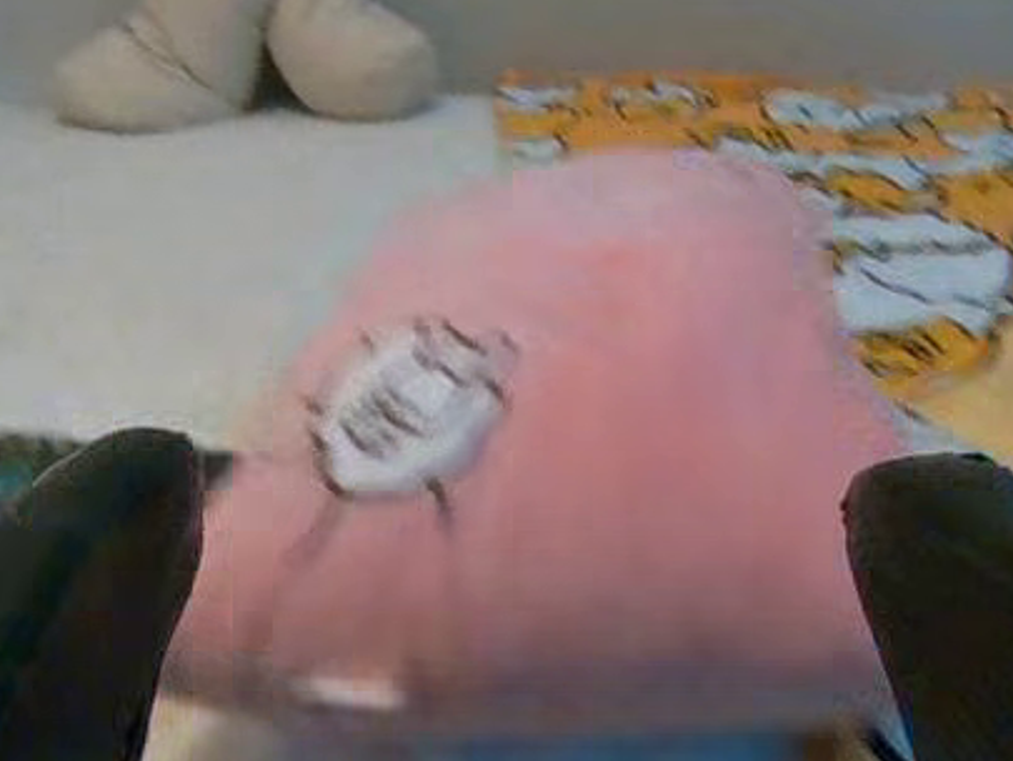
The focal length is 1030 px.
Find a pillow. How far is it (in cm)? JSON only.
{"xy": [541, 484], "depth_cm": 28.3}
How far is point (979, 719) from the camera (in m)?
0.080
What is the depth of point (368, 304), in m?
0.384
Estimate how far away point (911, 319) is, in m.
0.668
